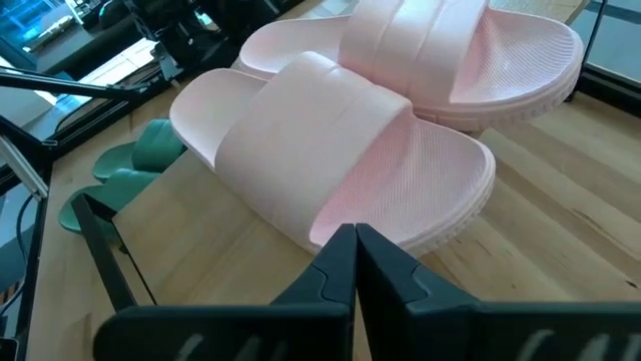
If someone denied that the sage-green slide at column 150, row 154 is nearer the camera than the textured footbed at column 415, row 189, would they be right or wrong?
Right

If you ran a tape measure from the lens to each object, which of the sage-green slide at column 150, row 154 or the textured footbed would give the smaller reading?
The textured footbed

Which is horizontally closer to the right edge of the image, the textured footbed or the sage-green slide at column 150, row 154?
The textured footbed

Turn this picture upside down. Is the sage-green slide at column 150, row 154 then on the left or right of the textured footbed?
Right

